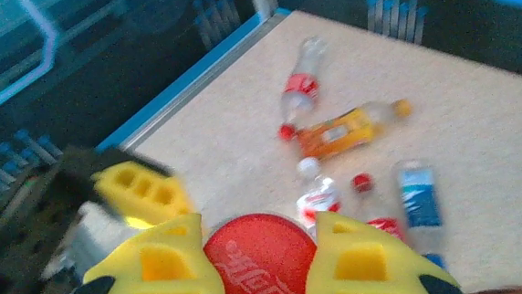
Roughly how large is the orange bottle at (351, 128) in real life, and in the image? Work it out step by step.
Physical size ≈ 20.3 cm
Edges: (301, 149), (410, 105)
Apparent size = sqrt((410 - 301)^2 + (149 - 105)^2) = 118 px
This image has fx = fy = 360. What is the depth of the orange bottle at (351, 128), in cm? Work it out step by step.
Distance from the camera = focal length * physical size / apparent size = 360 * 20.3 / 118 = 61.9 cm
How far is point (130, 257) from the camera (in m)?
0.067
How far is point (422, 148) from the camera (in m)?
0.597
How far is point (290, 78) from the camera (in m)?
0.708
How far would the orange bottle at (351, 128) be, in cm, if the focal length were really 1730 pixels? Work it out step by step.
Distance from the camera = focal length * physical size / apparent size = 1730 * 20.3 / 118 = 297.6 cm
